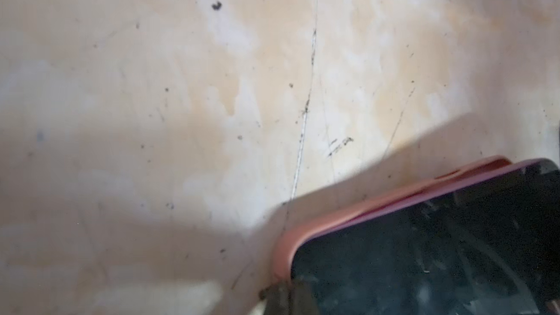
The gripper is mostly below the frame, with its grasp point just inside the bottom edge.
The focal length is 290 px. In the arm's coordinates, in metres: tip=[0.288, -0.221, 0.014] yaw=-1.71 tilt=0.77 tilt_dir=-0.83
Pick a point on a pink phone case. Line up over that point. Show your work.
Pink phone case: at (317, 226)
Spot straight below the gripper: (268, 288)
Error right in the image ~ 0.016 m
Error up in the image ~ 0.020 m
Image right, in the arm's axes = (cos(yaw), sin(yaw)) = (cos(-1.71), sin(-1.71)) = (-0.139, -0.990)
Image up, in the arm's axes = (-sin(yaw), cos(yaw)) = (0.990, -0.139)
Move = error right * image right + error up * image up = 0.016 * (-0.139, -0.990) + 0.020 * (0.990, -0.139) = (0.018, -0.019) m
Target = tip + move = (0.288, -0.221) + (0.018, -0.019) = (0.306, -0.240) m
Distance to move = sqrt(0.018**2 + (-0.019)**2) = 0.026 m
Lined up to begin with (within 0.02 m)? 0.026 >= 0.02, so no
